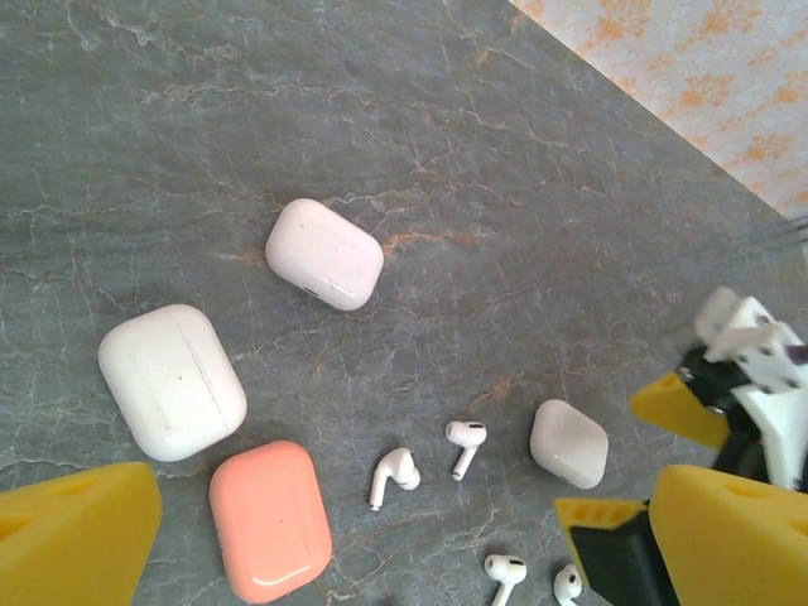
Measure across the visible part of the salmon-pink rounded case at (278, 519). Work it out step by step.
Actual size ≈ 4.5 cm
Opposite edges: (217, 536), (325, 508)
Size in pixels = √((325 - 217)² + (536 - 508)²) = 112 px
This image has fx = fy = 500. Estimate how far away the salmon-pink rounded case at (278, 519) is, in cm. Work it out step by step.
Depth = focal length × actual size / size in pixels = 500 × 4.5 / 112 = 20.1 cm
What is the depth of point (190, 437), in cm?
19.4
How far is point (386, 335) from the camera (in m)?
0.278
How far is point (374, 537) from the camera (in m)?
0.244
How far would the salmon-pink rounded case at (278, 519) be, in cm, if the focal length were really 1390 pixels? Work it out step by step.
Depth = focal length × actual size / size in pixels = 1390 × 4.5 / 112 = 55.8 cm
